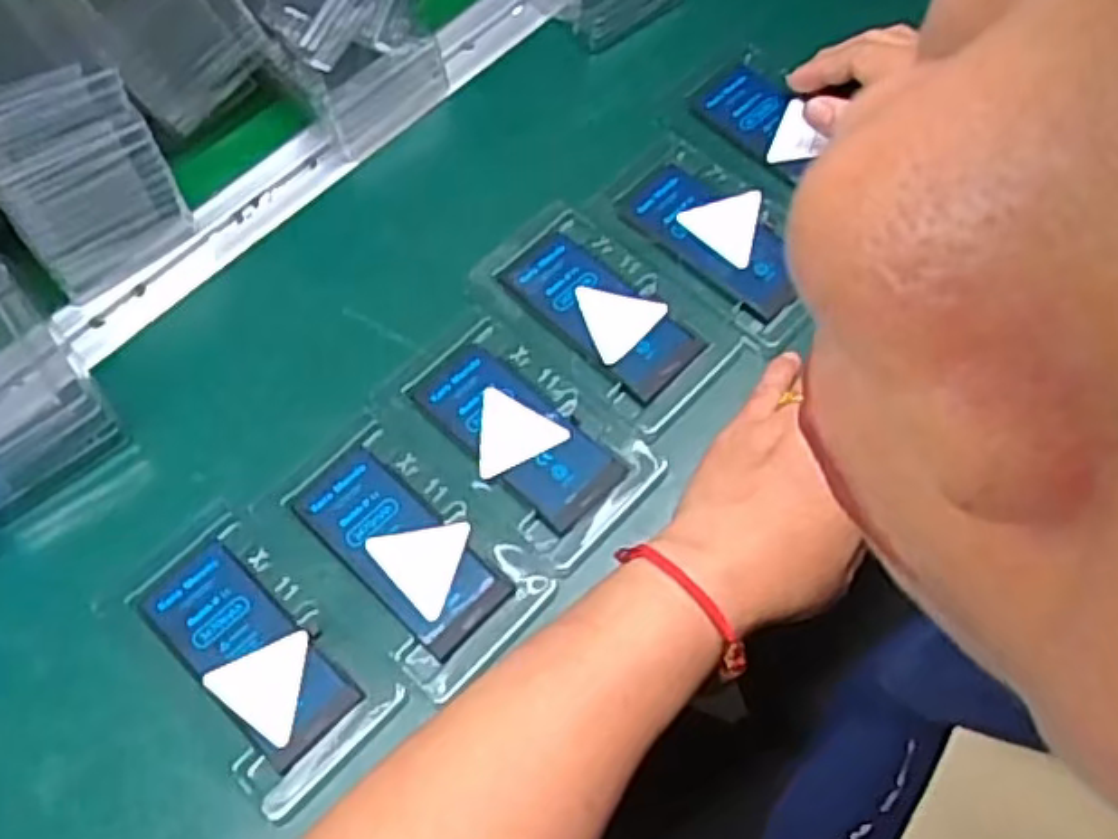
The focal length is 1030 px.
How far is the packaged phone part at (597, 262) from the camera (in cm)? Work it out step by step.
Edges: (517, 231), (703, 391)
True size: about 12.1 cm
Size in the image = sqrt((703 - 517)^2 + (391 - 231)^2) = 245 px
Depth = focal length * true size / size in the image = 1030 * 12.1 / 245 = 50.9 cm
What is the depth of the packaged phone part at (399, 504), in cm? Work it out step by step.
Edges: (331, 454), (503, 651)
True size: about 11.5 cm
Size in the image = sqrt((503 - 331)^2 + (651 - 454)^2) = 262 px
Depth = focal length * true size / size in the image = 1030 * 11.5 / 262 = 45.2 cm
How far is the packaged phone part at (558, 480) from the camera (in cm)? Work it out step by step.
Edges: (423, 352), (619, 524)
True size: about 12.1 cm
Size in the image = sqrt((619 - 423)^2 + (524 - 352)^2) = 261 px
Depth = focal length * true size / size in the image = 1030 * 12.1 / 261 = 47.8 cm
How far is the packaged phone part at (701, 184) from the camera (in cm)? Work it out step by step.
Edges: (613, 182), (807, 336)
True size: about 12.7 cm
Size in the image = sqrt((807 - 613)^2 + (336 - 182)^2) = 248 px
Depth = focal length * true size / size in the image = 1030 * 12.7 / 248 = 52.7 cm
